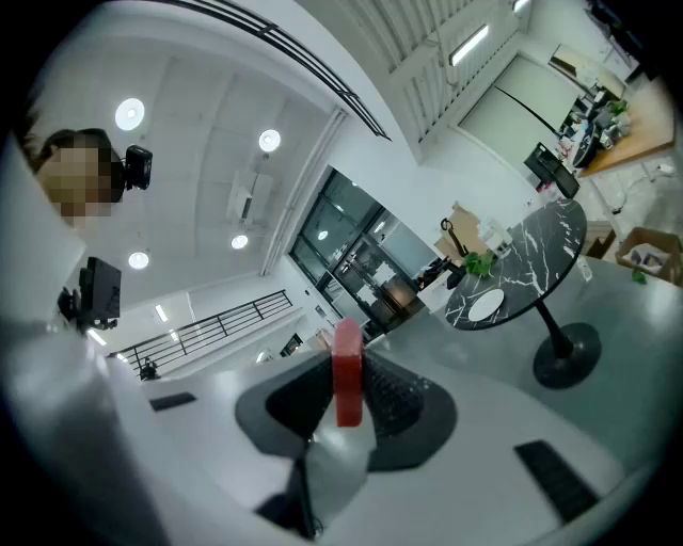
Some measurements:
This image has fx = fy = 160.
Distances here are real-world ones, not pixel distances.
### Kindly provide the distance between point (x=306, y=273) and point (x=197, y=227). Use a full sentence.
The distance from point (x=306, y=273) to point (x=197, y=227) is 12.3 ft.

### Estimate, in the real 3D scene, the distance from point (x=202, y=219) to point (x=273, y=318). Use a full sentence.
The segment joining point (x=202, y=219) and point (x=273, y=318) has a length of 12.2 ft.

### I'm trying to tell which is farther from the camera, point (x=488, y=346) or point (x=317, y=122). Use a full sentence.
From the camera's viewpoint, the farther of point (x=488, y=346) and point (x=317, y=122) is point (x=317, y=122).

